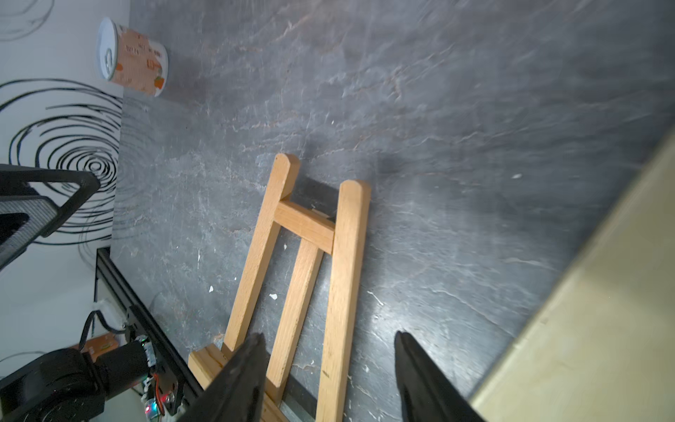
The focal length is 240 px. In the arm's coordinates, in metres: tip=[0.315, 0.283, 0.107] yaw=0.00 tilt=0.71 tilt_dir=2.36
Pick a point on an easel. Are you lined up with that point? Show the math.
Easel: at (338, 239)
Spot straight below the gripper: (400, 284)
Error right in the image ≈ -0.035 m
Error up in the image ≈ 0.032 m
Image right, in the arm's axes = (cos(yaw), sin(yaw)) = (cos(0.00), sin(0.00)) = (1.000, 0.000)
Image up, in the arm's axes = (-sin(yaw), cos(yaw)) = (0.000, 1.000)
Move = error right * image right + error up * image up = -0.035 * (1.000, 0.000) + 0.032 * (0.000, 1.000) = (-0.035, 0.032) m
Target = tip + move = (0.315, 0.283) + (-0.035, 0.032) = (0.280, 0.315) m
Distance to move = sqrt((-0.035)^2 + 0.032^2) = 0.047 m
Lined up (within 0.02 m)? 0.047 >= 0.02, so no
